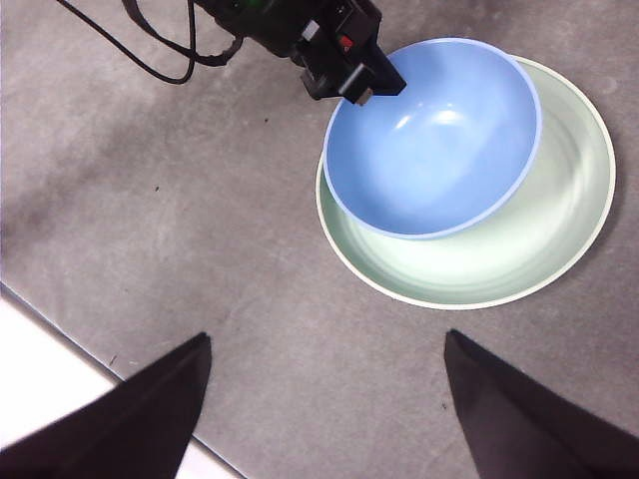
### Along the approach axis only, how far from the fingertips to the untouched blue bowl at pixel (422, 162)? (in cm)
Still 23.2 cm.

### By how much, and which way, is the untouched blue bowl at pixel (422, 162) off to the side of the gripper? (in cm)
Should be 7.1 cm to the right.

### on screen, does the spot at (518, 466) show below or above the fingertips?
In the camera image, the spot at (518, 466) is below the fingertips.

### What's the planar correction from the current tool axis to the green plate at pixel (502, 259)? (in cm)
You'd move 11.8 cm to the right and 5.3 cm down.

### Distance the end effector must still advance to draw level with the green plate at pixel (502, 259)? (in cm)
About 17.6 cm.

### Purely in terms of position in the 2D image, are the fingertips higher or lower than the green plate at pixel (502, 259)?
In the 2D image, the fingertips appear lower than the green plate at pixel (502, 259).

